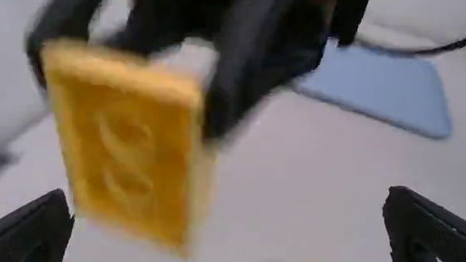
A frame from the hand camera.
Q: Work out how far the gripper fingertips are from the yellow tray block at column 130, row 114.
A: about 5.1 cm
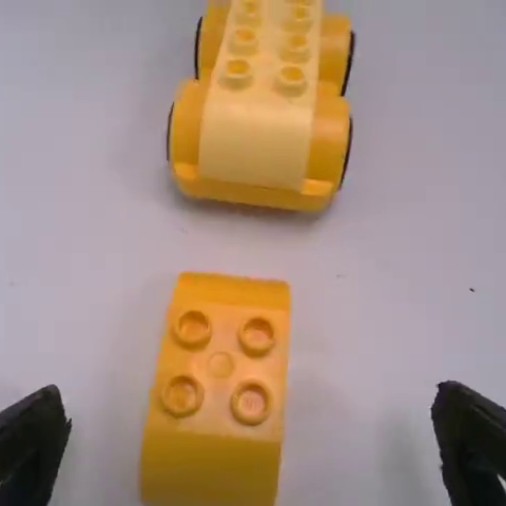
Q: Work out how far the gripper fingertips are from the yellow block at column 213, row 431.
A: about 1.0 cm
